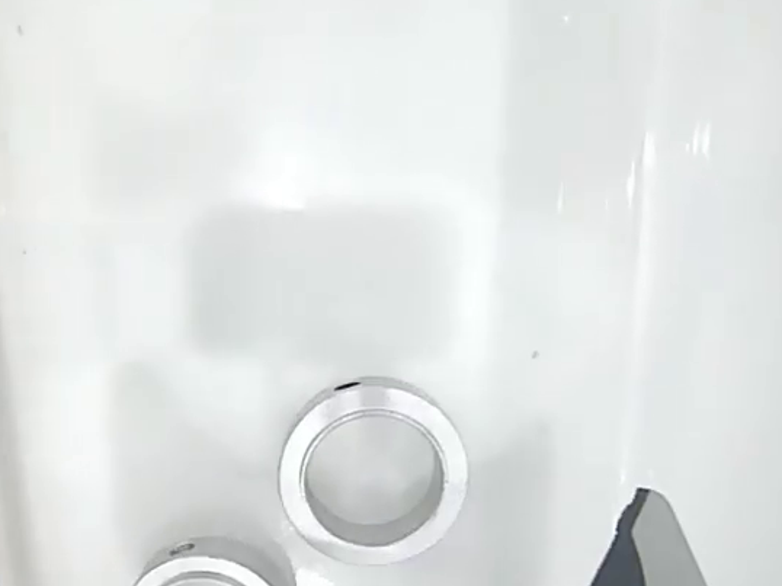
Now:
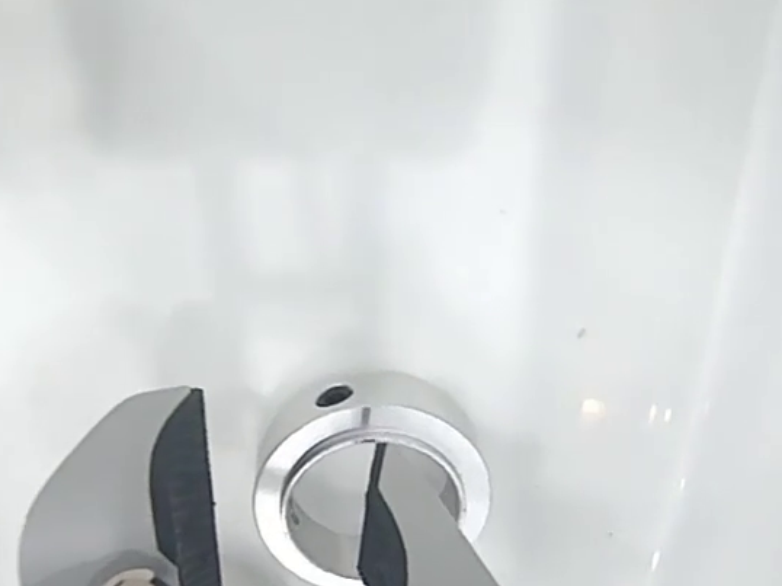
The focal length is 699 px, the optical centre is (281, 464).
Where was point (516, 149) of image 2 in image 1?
[479, 214]
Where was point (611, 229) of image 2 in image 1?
[549, 274]
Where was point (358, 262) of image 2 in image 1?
[368, 289]
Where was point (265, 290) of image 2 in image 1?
[299, 307]
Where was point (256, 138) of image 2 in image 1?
[302, 198]
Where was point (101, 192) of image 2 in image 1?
[190, 228]
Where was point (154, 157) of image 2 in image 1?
[231, 206]
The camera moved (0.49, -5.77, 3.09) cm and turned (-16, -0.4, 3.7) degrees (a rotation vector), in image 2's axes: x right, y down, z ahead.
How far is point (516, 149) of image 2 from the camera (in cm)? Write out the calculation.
Same point in image 1: (479, 214)
Lens distortion: small
With the camera's turn undone = (479, 214) rotated by (16, 0.4, -3.7) degrees = (491, -54)
Shift in y = -54 − 149 = -203 px
Pixels from centre = -54 − 464 = -518 px
Depth = (focal length × move down − pixels from centre × move ahead) ÷ shift = (699 × (-5.77) − (-518) × 3.09) ÷ (-203) = (-4033.23 − (-1600.62)) ÷ (-203) = -2432.61 ÷ (-203) = 12.0 cm
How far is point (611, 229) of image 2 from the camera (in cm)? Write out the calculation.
Same point in image 1: (549, 274)
Lens distortion: small
With the camera's turn undone = (549, 274) rotated by (16, 0.4, -3.7) degrees = (569, 19)
Shift in y = 19 − 229 = -210 px
Pixels from centre = 19 − 464 = -445 px
Depth = (focal length × move down − pixels from centre × move ahead) ÷ shift = (699 × (-5.77) − (-445) × 3.09) ÷ (-210) = (-4033.23 − (-1375.05)) ÷ (-210) = -2658.18 ÷ (-210) = 12.7 cm
